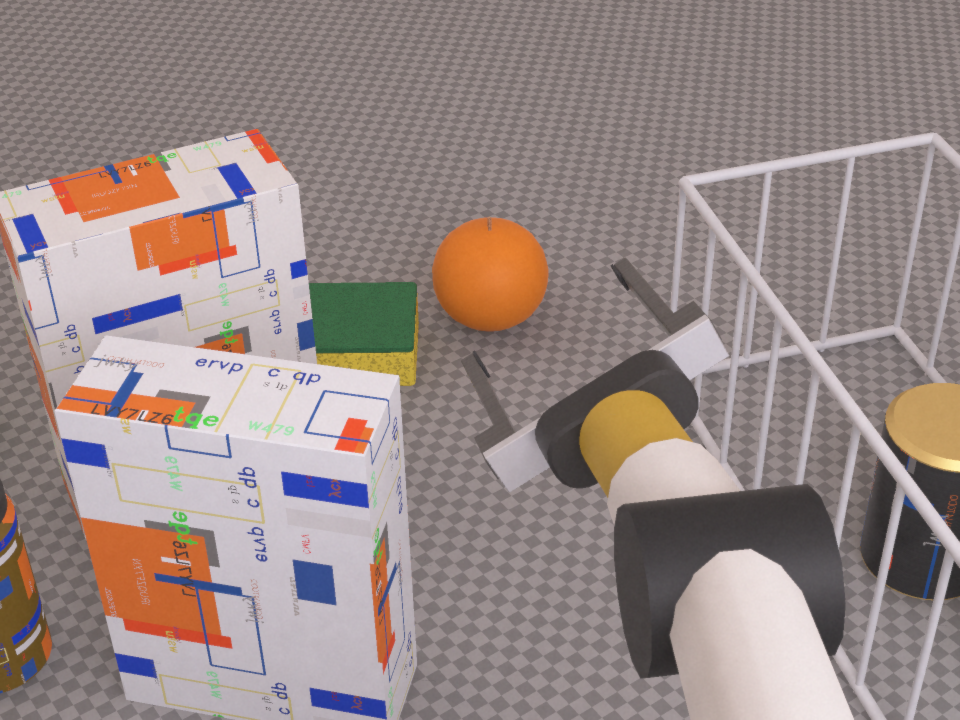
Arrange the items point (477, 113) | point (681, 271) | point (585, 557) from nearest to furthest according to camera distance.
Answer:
1. point (585, 557)
2. point (681, 271)
3. point (477, 113)

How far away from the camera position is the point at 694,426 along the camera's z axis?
101.6cm

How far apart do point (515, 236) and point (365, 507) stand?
0.396 m

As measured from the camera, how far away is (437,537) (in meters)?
0.949

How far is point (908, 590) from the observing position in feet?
2.945

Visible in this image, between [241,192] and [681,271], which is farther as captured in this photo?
[681,271]

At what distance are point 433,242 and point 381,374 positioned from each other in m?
0.468

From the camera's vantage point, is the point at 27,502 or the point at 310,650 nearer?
the point at 310,650

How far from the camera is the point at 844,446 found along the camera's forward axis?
100.7cm

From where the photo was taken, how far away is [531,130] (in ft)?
4.341

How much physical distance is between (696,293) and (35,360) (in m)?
0.482

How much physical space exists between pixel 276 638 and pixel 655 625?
0.944 feet

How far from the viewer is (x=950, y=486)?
0.841 metres

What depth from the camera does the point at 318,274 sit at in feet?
3.820

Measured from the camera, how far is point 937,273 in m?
1.153

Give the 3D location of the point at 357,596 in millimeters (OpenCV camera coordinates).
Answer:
(-60, 115, 755)

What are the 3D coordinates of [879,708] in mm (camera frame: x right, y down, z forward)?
(215, 188, 835)
